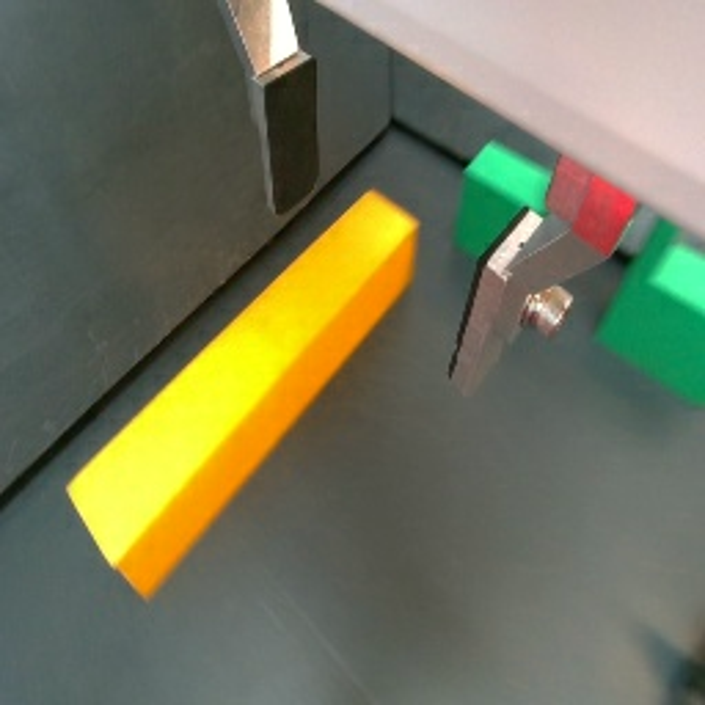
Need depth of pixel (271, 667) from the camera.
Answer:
18.0 centimetres.
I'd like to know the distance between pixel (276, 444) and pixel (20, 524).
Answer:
12.7 centimetres.
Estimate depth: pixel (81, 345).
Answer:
22.6 centimetres.
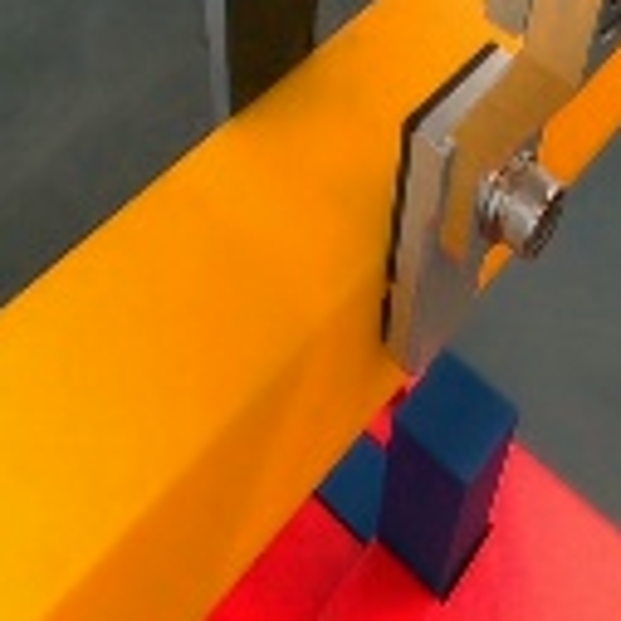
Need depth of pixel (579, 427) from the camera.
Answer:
38.0 centimetres.
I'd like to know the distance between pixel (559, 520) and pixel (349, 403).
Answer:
16.4 centimetres.
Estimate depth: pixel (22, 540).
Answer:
11.3 centimetres.
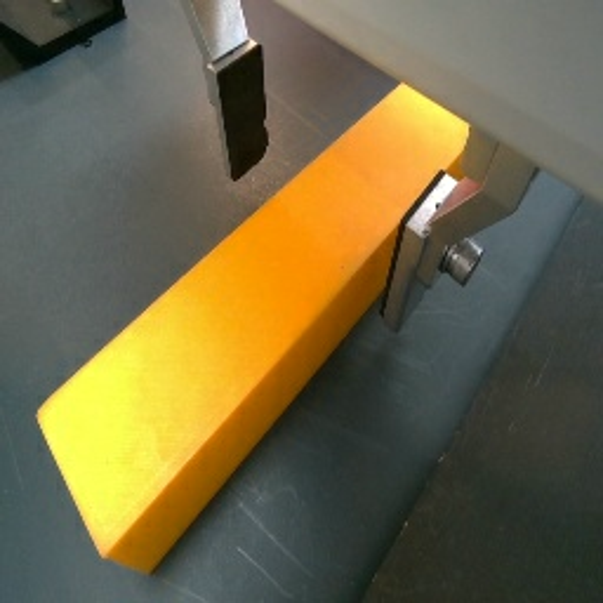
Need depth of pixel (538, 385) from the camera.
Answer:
12.0 centimetres.
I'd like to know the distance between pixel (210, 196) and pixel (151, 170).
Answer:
3.4 centimetres.
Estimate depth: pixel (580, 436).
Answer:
10.1 centimetres.
